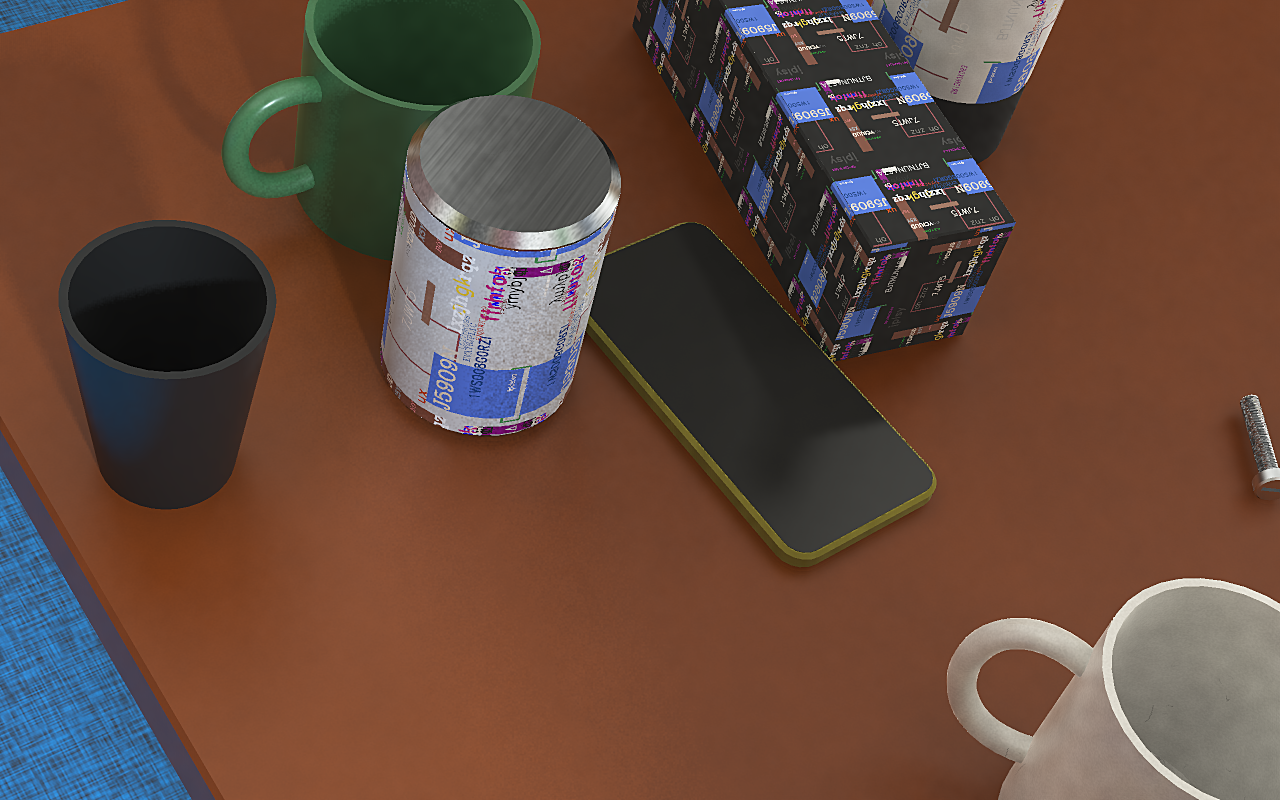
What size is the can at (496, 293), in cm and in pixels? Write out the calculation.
Real size ≈ 12.6 cm
Endpoints: (476, 436), (524, 97)
Size in pixels = √((524 - 476)² + (436 - 97)²) = 342 px
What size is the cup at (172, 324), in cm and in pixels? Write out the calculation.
Real size ≈ 9.8 cm
Endpoints: (147, 221), (215, 492)
Size in pixels = √((215 - 147)² + (492 - 221)²) = 279 px
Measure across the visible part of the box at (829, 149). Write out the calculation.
Real size ≈ 9.2 cm
Endpoints: (735, 204), (928, 93)
Size in pixels = √((928 - 735)² + (204 - 93)²) = 223 px
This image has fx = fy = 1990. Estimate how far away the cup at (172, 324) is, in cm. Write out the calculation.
Depth = focal length × real size / size in pixels = 1990 × 9.8 / 279 = 69.9 cm
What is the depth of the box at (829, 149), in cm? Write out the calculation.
Depth = focal length × real size / size in pixels = 1990 × 9.2 / 223 = 82.1 cm
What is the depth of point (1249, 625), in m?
0.640
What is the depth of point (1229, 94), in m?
0.957
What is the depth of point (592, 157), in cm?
68.6
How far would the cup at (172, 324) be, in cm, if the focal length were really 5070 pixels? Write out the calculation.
Depth = focal length × real size / size in pixels = 5070 × 9.8 / 279 = 178.1 cm
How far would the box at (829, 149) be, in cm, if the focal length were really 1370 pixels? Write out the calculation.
Depth = focal length × real size / size in pixels = 1370 × 9.2 / 223 = 56.5 cm
